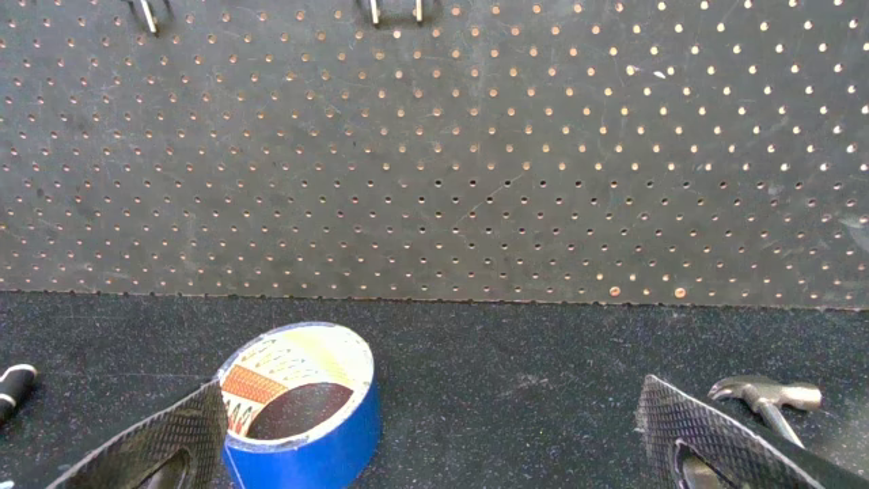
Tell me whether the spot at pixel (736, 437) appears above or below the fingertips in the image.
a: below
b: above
a

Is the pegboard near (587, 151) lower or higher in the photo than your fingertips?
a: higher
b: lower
a

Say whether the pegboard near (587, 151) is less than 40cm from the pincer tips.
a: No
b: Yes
b

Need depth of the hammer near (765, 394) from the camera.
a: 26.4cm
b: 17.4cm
a

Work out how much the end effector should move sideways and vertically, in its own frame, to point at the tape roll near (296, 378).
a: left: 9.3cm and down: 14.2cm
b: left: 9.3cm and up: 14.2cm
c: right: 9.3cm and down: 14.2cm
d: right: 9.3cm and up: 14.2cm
a

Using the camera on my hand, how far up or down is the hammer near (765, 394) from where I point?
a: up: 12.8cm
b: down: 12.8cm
b

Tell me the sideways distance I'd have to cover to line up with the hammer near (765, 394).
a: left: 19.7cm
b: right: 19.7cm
b

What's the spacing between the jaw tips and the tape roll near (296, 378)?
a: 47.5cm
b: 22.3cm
b

